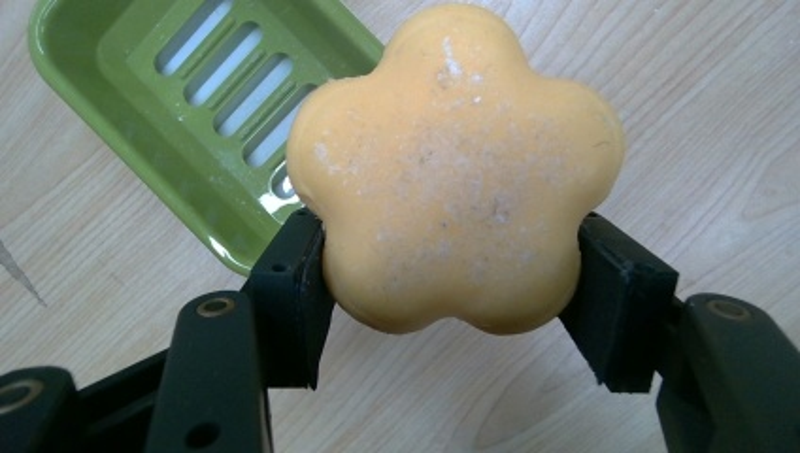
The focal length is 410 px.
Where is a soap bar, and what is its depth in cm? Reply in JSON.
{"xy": [457, 151], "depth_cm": 7.2}
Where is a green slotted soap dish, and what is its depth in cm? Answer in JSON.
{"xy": [187, 76], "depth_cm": 16.7}
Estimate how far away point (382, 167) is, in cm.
7.4
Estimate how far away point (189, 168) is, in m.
0.159
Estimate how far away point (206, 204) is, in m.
0.151
